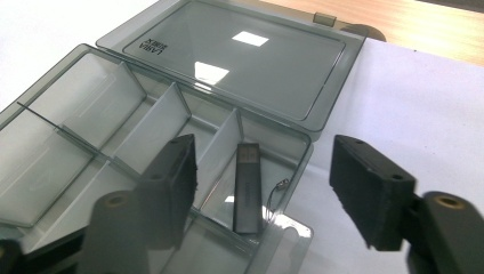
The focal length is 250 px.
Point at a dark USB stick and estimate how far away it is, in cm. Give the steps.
Location: (248, 188)
Edges: (247, 143), (247, 234)
Span in pixels = 234 - 143 = 91 px
Actual span ≈ 6.0 cm
Distance = focal length · actual span / span in pixels = 250 · 6.0 / 91 = 16.5 cm
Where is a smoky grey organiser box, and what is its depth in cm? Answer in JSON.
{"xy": [151, 125], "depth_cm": 16.1}
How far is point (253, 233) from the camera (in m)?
0.145
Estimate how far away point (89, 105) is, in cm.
17.0
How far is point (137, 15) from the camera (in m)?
0.257
